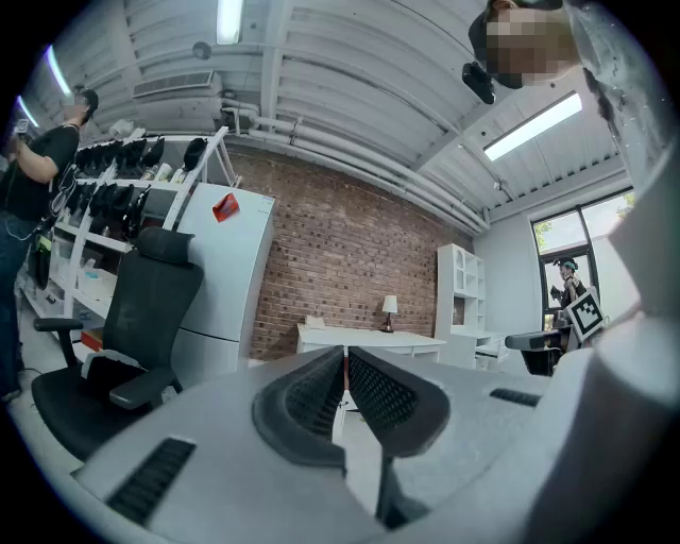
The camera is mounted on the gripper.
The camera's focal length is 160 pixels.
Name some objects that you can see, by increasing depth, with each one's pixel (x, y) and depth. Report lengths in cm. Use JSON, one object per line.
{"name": "white refrigerator", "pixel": [214, 338], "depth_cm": 65.6}
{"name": "white desk", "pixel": [406, 343], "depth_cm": 109.1}
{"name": "white desk", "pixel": [462, 345], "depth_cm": 142.7}
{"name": "table lamp", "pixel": [390, 303], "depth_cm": 157.3}
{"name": "white shelving unit", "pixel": [460, 272], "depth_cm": 184.5}

